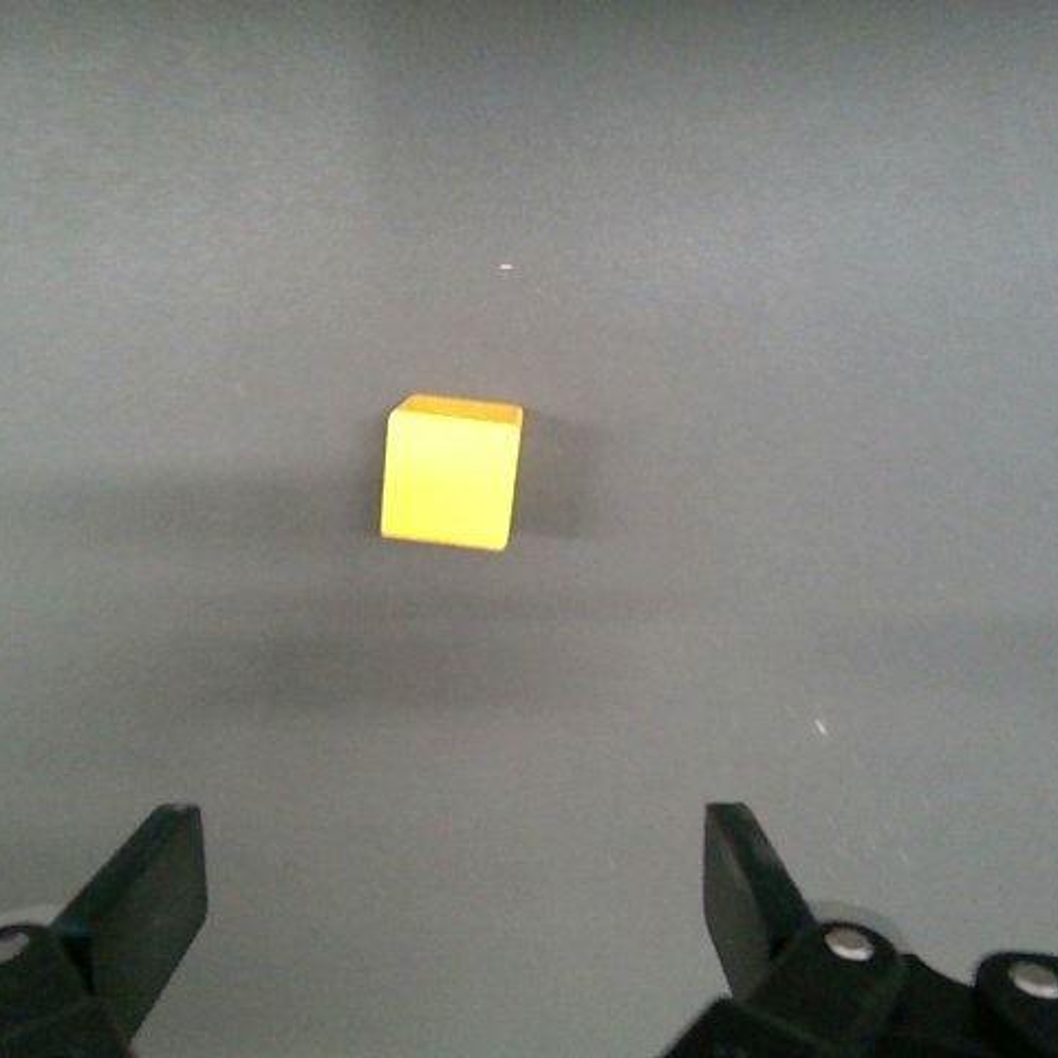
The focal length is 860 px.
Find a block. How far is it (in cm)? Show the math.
Position in the image: (450, 450)
Edge pixels: (386, 464), (515, 479)
Size in the image = sqrt((515 - 386)^2 + (479 - 464)^2) = 130 px
True size: about 5.0 cm
Distance from the camera = focal length * true size / size in the image = 860 * 5.0 / 130 = 33.1 cm
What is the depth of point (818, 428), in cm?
36.8
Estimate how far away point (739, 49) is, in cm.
33.0
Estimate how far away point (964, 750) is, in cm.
40.6
